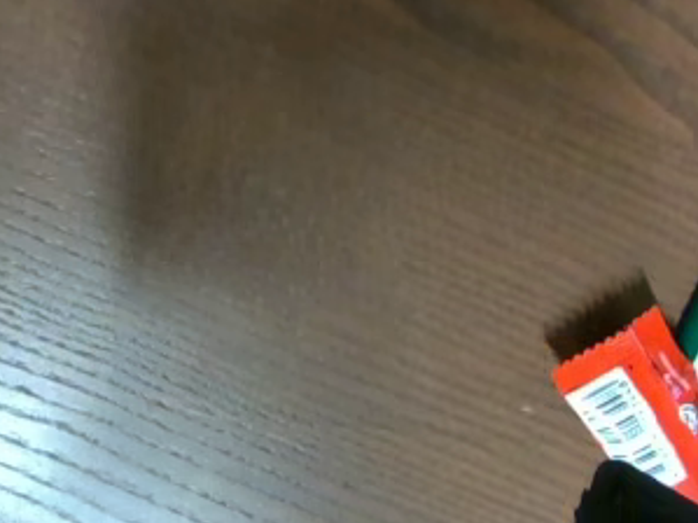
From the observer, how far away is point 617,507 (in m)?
0.09

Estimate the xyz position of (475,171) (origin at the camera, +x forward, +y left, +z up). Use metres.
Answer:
(0.204, -0.032, 0.024)

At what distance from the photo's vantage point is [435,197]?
0.665ft

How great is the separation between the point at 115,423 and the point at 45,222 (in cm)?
5.6

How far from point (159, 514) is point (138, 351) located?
0.149 feet

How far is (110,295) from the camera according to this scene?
0.19 metres

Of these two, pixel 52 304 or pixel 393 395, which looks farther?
pixel 393 395

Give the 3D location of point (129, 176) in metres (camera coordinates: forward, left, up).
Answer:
(0.187, 0.056, 0.022)

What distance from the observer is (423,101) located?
0.20 m

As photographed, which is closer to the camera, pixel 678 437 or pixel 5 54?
pixel 5 54

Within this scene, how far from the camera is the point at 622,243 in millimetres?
214

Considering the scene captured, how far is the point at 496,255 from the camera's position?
8.19 inches

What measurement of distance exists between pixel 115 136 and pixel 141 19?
0.098 ft

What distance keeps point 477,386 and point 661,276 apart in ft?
0.19

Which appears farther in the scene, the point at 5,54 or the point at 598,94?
the point at 598,94

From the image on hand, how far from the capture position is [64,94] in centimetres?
18.1

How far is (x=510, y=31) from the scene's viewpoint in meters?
0.20

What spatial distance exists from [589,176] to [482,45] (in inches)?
1.78

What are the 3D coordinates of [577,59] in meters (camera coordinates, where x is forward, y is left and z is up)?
(0.205, -0.059, 0.053)

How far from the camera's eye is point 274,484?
0.20 metres

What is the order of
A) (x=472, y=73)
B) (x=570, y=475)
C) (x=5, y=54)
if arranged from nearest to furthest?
(x=5, y=54)
(x=472, y=73)
(x=570, y=475)

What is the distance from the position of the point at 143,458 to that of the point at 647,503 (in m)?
0.14

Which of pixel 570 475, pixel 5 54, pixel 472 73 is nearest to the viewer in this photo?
pixel 5 54
